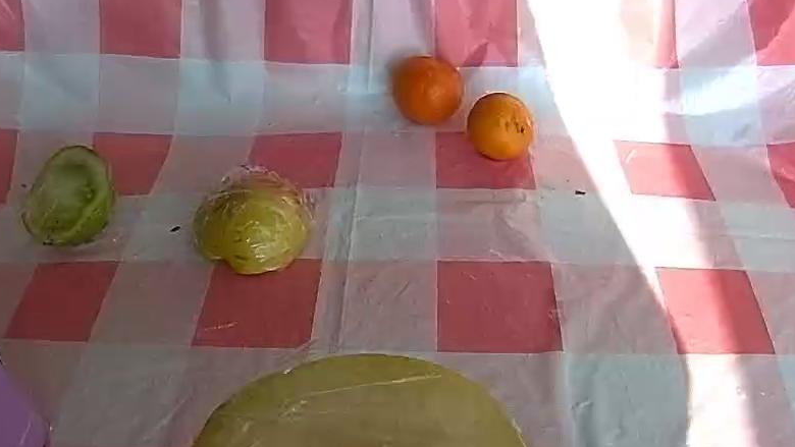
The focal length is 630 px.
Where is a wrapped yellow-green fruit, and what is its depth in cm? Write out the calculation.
Pixel: (253, 227)
Endpoints: (205, 198), (305, 248)
Size in the image = √((305 - 205)² + (248 - 198)²) = 112 px
Real size ≈ 5.7 cm
Depth = focal length · real size / size in the image = 630 · 5.7 / 112 = 32.1 cm
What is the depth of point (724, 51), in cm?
33.7
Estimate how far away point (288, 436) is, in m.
0.10
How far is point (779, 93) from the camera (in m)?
0.33
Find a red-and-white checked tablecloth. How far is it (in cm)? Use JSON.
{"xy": [752, 247], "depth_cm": 29.9}
